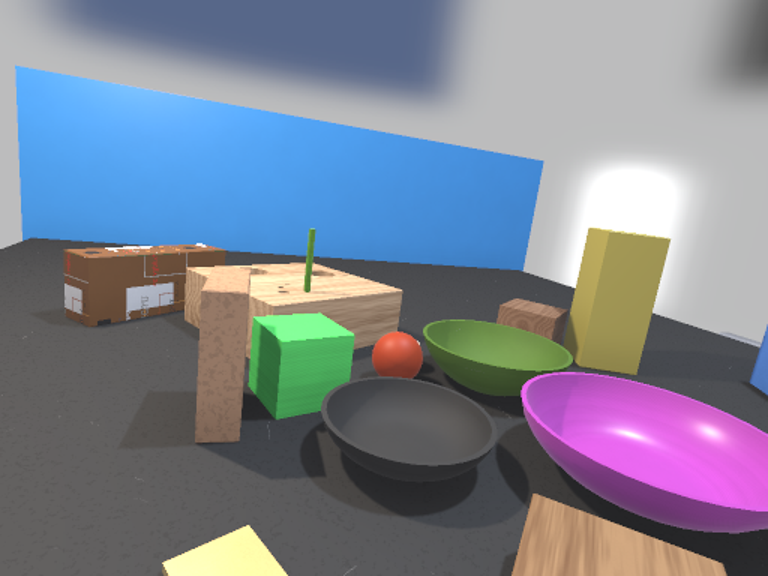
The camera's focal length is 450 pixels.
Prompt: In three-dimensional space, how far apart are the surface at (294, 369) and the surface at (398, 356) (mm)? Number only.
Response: 87

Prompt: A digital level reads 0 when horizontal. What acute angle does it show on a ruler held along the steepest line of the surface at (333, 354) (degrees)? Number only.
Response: 90

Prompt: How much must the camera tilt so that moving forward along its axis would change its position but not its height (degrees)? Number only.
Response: 12

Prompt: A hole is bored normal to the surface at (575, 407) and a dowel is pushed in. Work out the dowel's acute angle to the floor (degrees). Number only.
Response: 45

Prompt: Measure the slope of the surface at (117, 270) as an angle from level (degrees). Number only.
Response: 90

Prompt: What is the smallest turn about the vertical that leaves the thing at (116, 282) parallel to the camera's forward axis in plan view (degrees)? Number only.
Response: 28

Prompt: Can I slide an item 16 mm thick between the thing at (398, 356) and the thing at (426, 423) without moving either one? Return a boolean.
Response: True

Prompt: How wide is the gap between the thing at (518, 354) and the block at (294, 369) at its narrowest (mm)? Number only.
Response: 74

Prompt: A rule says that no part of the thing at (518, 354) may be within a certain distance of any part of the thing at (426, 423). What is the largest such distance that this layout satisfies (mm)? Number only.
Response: 36

